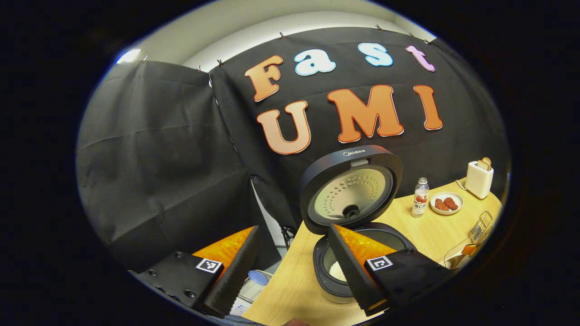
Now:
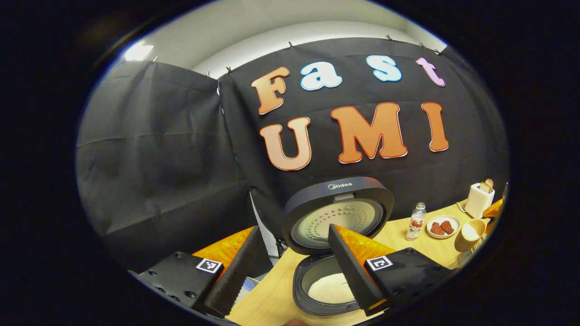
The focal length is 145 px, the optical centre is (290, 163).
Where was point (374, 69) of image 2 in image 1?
[366, 55]
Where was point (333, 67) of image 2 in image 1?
[326, 54]
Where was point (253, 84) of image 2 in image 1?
[246, 73]
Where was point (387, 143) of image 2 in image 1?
[384, 122]
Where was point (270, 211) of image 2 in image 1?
[273, 197]
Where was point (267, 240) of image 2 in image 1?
[272, 229]
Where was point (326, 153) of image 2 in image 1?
[325, 134]
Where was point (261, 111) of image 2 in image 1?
[256, 98]
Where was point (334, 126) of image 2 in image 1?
[331, 108]
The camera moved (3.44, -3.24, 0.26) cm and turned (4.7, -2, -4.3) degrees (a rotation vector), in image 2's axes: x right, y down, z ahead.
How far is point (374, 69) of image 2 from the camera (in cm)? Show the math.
Same point in image 1: (366, 55)
Lens distortion: too large to triangulate
Estimated depth ≈ 51.8 cm
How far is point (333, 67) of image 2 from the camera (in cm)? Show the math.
Same point in image 1: (326, 54)
Lens distortion: too large to triangulate
Estimated depth ≈ 61.9 cm
